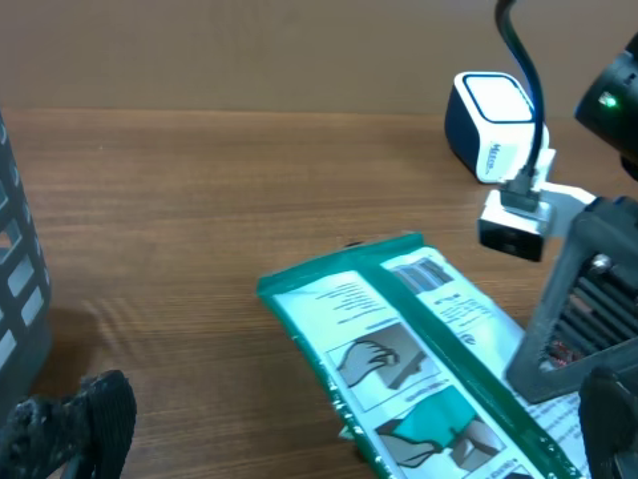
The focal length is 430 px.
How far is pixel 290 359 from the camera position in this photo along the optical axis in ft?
0.93

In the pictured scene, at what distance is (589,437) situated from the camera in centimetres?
8.2

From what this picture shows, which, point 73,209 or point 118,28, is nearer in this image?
point 73,209

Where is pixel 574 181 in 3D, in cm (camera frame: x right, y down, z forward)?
(30.7, -7.0, 48.9)

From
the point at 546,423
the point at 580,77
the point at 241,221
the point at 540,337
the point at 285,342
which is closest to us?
the point at 540,337

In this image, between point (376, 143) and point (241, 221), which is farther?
point (376, 143)

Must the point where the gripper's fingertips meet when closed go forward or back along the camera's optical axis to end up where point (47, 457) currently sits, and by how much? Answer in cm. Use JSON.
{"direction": "back", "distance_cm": 2.3}

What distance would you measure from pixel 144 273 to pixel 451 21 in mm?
479

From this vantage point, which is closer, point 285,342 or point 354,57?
point 285,342

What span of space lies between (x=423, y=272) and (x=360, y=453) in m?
0.13

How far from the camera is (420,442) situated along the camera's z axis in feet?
0.69

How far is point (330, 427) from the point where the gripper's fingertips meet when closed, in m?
0.17

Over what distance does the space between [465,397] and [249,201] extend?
278mm

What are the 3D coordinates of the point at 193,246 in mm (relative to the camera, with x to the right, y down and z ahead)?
(-104, 6, 373)

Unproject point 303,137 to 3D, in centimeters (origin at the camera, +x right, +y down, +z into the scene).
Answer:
(-1.8, -12.7, 54.4)

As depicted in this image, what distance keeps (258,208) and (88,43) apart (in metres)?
0.32

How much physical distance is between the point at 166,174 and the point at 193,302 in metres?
0.19

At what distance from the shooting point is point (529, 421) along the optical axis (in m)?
0.21

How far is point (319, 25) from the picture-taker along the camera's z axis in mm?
539

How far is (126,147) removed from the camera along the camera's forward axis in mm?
505

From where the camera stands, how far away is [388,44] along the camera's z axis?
1.833 ft

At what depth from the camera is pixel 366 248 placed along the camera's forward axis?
0.32 metres

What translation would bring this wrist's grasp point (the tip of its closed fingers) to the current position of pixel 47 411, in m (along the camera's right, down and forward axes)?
(-0.054, -0.005, -0.018)

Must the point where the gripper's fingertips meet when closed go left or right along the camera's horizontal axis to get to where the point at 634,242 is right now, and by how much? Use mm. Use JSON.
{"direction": "right", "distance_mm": 116}

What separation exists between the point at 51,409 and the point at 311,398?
0.20 metres

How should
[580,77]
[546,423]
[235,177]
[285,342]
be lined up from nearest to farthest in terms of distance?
1. [546,423]
2. [285,342]
3. [235,177]
4. [580,77]

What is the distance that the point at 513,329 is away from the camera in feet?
0.85
